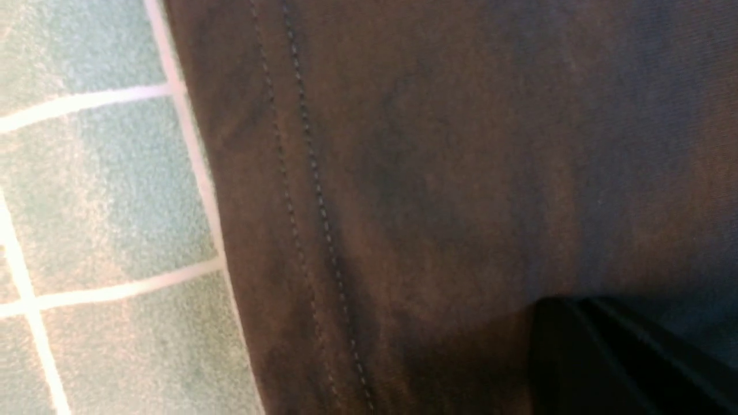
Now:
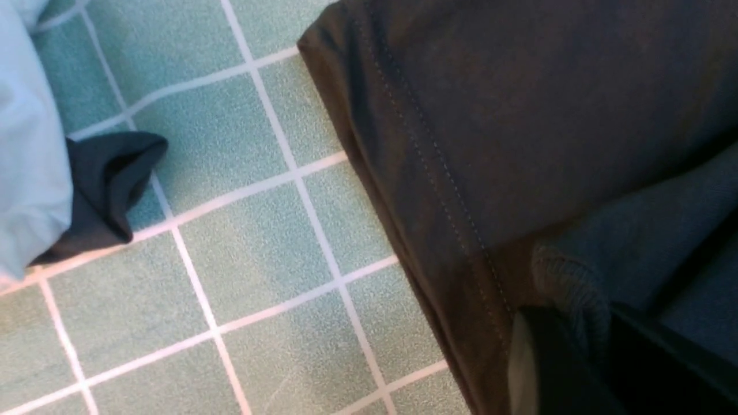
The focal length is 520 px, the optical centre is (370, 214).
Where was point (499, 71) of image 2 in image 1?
out of view
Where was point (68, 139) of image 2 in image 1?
out of view
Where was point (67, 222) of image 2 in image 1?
out of view
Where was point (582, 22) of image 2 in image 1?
out of view
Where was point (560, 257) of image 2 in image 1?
moved
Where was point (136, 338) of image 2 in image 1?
out of view
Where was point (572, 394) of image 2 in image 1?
on the gripper
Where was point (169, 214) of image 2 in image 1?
out of view
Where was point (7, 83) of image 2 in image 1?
out of view
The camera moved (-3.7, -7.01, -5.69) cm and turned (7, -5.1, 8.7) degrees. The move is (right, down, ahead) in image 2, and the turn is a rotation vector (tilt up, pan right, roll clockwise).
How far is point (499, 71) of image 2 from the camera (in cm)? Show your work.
Match in image 1: out of view, so can't triangulate
Depth by eye: about 16.8 cm
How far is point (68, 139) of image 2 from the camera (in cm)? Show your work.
Match in image 1: out of view, so can't triangulate
Depth by eye: about 16.1 cm
